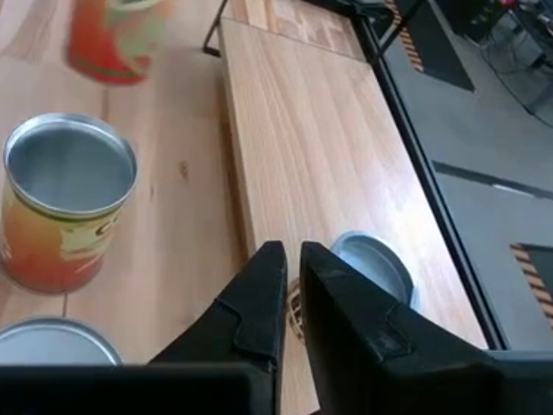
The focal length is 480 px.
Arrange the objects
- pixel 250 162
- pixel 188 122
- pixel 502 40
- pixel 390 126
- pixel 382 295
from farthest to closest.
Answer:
pixel 502 40
pixel 390 126
pixel 188 122
pixel 250 162
pixel 382 295

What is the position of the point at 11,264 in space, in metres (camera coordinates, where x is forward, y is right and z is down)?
(0.285, -0.162, 0.035)

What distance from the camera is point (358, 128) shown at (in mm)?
496

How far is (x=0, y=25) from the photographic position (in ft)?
1.333

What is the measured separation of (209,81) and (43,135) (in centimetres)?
26.6

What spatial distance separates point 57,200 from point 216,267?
6.10 inches

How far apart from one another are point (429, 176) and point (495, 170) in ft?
7.191

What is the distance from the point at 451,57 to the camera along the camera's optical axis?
3206 millimetres

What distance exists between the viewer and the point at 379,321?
70mm

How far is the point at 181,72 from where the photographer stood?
48.4 centimetres

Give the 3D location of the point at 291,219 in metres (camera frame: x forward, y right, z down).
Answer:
(0.375, 0.011, 0.009)

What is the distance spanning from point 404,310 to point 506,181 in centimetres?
269.3

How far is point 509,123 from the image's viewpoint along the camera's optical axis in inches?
116.80

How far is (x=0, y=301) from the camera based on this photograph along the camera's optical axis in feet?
0.933

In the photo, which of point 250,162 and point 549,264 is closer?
point 250,162

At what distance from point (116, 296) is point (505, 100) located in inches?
132.53

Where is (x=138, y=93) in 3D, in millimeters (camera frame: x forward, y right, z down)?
(439, -129, -107)

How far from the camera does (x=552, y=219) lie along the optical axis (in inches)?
97.21

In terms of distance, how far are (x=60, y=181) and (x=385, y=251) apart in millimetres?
202

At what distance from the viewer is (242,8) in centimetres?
62.0

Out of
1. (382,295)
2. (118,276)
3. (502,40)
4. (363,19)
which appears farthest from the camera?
(502,40)

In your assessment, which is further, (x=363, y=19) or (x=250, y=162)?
(x=363, y=19)

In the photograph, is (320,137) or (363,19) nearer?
(320,137)
